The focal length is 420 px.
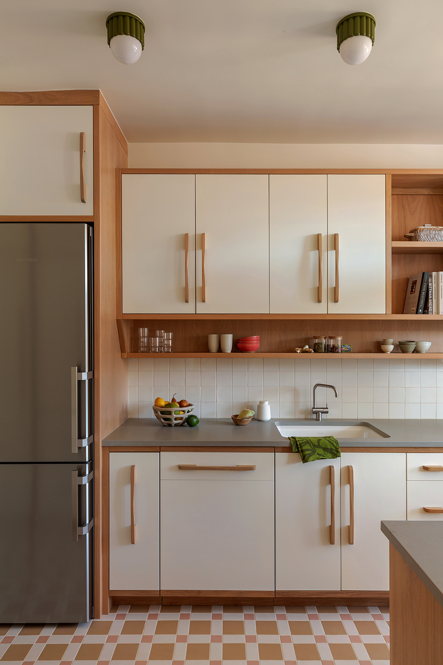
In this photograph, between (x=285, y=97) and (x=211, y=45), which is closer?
(x=211, y=45)

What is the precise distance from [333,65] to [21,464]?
92.9 inches

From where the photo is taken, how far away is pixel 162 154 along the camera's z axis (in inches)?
109

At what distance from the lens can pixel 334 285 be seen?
250 cm

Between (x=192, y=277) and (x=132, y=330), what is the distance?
60 cm

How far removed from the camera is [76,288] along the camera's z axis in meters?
2.06

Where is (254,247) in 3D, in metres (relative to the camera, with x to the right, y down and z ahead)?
(0.19, -0.50, 2.49)

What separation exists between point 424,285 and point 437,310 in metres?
0.17

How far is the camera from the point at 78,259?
2062 mm

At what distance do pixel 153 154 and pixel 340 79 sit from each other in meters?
1.25

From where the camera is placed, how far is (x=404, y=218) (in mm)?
2811

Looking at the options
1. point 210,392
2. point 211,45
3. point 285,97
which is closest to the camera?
point 211,45

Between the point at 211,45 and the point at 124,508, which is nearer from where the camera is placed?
the point at 211,45

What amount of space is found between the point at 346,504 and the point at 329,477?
0.54ft

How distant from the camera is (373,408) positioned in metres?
2.80

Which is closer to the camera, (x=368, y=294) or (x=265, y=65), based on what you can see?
(x=265, y=65)

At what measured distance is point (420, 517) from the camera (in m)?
2.19

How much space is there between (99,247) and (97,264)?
9cm

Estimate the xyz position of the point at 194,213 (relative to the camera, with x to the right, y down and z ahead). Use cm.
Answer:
(-16, -70, 249)

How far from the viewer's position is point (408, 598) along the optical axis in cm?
113

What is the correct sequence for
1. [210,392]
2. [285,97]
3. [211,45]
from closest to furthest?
[211,45], [285,97], [210,392]

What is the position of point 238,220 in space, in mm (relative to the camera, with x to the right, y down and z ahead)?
(102, -656, 2494)

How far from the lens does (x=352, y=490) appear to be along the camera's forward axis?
2182 millimetres
